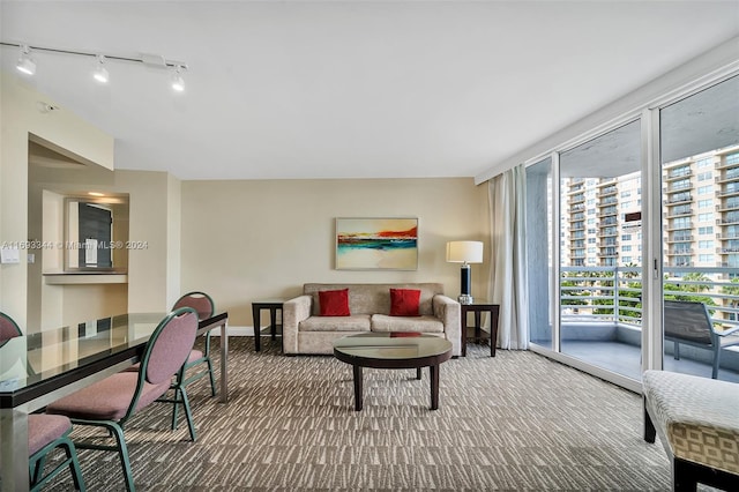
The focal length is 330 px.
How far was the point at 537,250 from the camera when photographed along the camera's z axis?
14.1 feet

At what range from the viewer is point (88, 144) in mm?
3088

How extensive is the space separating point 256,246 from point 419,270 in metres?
2.49

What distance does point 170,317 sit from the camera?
1650 mm

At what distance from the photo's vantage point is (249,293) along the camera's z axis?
5020mm

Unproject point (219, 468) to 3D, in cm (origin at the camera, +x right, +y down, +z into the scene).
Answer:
(-81, 120, 178)

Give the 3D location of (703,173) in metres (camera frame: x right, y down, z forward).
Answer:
(2.47, -0.53, 2.44)

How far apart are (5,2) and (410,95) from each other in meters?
2.31

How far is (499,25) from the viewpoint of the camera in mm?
1813

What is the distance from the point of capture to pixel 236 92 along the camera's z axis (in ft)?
8.32

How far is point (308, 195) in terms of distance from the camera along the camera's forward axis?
5.04 m

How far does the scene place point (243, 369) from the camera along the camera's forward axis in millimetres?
3465

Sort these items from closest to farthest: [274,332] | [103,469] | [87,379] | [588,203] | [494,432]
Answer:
[87,379]
[103,469]
[494,432]
[588,203]
[274,332]

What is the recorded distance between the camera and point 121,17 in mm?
1746

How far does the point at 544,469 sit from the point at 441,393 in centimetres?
110

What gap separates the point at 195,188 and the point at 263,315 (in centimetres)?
220

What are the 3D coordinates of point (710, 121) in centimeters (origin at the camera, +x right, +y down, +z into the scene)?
(256, -93, 248)

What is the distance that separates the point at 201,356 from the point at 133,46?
208 cm

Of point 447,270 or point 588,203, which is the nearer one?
point 588,203

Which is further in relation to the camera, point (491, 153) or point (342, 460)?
point (491, 153)

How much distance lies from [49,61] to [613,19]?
339 cm

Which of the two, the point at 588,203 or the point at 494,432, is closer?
the point at 494,432

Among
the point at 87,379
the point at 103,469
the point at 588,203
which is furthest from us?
the point at 588,203
